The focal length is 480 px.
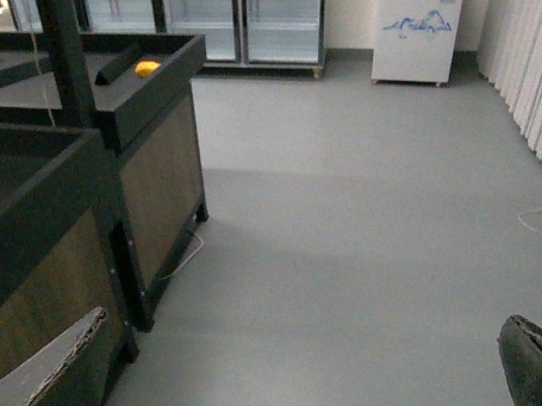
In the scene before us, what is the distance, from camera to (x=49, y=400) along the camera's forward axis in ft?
0.243

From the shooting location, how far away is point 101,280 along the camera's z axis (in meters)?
1.013

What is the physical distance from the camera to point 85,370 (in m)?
0.085

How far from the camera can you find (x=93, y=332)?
89 mm

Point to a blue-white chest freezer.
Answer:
(421, 14)

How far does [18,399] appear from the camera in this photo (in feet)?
0.230

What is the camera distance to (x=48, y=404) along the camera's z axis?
7.4cm

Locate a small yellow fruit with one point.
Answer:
(148,67)
